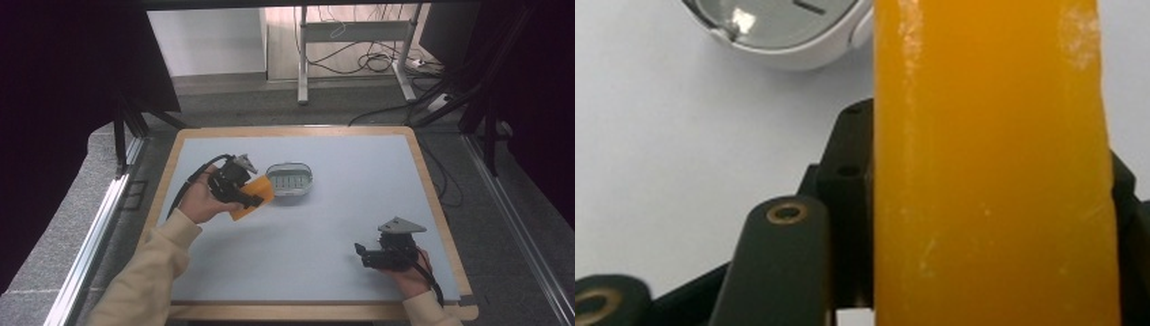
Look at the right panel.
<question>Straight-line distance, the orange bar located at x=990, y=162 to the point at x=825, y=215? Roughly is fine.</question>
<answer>approximately 3 cm</answer>
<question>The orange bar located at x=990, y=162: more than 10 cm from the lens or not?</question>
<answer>no</answer>
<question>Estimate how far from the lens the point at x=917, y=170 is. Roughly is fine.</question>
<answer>approximately 7 cm</answer>
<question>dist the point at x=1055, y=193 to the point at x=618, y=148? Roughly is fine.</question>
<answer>approximately 22 cm</answer>
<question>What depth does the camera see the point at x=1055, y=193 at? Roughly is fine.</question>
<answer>approximately 7 cm</answer>
